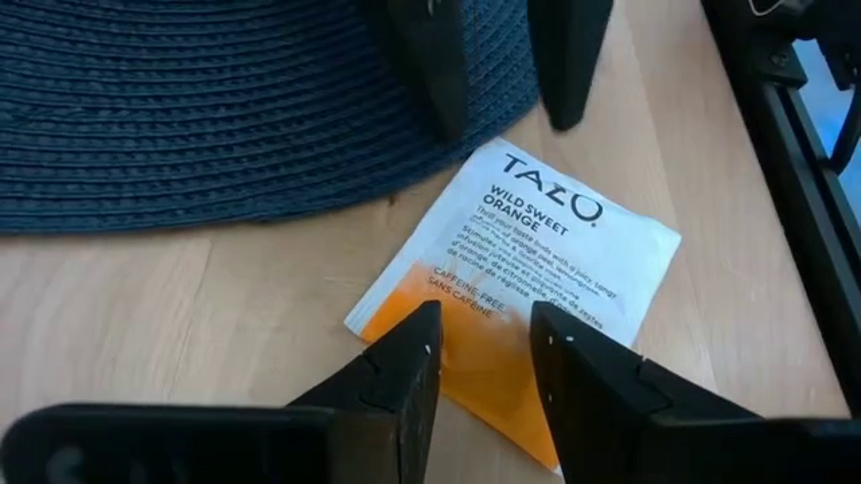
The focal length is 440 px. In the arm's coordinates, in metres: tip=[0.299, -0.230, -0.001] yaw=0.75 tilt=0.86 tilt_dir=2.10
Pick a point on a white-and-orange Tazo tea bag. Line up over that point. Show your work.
White-and-orange Tazo tea bag: at (521, 239)
Going straight down, the gripper lands at: (465, 331)
Error right in the picture ≈ 0.018 m
Error up in the picture ≈ 0.028 m
Picture right, in the arm's axes = (cos(yaw), sin(yaw)) = (cos(0.75), sin(0.75)) = (0.732, 0.682)
Picture up, in the arm's axes = (-sin(yaw), cos(yaw)) = (-0.682, 0.732)
Move = error right · picture right + error up · picture up = 0.018 · (0.732, 0.682) + 0.028 · (-0.682, 0.732) = (-0.006, 0.033) m
New position = tip + move = (0.299, -0.230) + (-0.006, 0.033) = (0.293, -0.197) m
Distance to move = √((-0.006)² + 0.033²) = 0.034 m
Lined up before moving (within 0.02 m)? 0.034 ≥ 0.02, so no
